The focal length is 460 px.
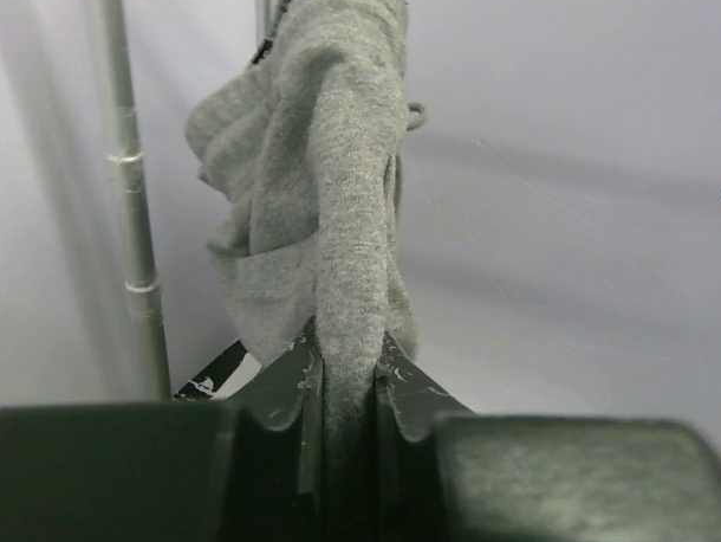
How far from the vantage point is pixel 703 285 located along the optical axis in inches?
17.74

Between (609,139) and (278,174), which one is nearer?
(278,174)

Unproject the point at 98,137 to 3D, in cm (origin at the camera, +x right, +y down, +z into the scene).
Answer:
(-21.7, -11.0, 37.8)

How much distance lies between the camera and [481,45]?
44.3 cm

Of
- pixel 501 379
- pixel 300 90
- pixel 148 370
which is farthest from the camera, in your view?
pixel 501 379

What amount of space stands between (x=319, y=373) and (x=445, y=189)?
0.46m

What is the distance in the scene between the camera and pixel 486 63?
1.471ft

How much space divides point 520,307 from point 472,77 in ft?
0.87

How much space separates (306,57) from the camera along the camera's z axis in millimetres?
141

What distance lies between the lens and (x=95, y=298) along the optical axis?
42.7 centimetres

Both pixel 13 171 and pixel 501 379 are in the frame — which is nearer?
pixel 13 171

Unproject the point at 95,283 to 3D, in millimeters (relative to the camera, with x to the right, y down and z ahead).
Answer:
(-245, 12, 421)

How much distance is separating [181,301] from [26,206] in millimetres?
226

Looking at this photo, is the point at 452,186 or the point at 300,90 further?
the point at 452,186

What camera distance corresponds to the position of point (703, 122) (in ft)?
1.29

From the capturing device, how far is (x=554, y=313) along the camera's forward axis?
1.747 feet

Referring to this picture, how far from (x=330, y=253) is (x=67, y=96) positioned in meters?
0.34

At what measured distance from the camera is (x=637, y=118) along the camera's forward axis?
0.41 metres

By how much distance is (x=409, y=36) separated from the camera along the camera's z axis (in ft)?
1.53

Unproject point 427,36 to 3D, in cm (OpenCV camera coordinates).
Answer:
(6.7, -23.5, 46.0)

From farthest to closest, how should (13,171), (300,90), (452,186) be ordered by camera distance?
(452,186), (13,171), (300,90)

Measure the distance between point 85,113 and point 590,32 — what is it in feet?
1.40

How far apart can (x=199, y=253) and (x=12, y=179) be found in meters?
0.23
